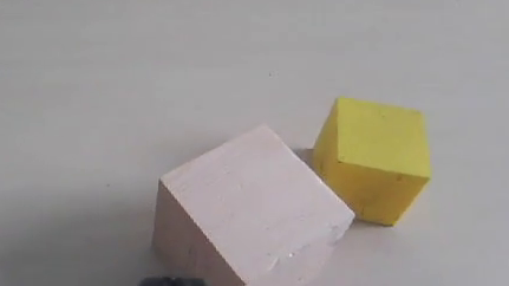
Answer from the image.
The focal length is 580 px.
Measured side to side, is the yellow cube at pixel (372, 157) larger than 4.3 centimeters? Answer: yep
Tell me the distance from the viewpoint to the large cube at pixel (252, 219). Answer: approximately 31.9 centimeters
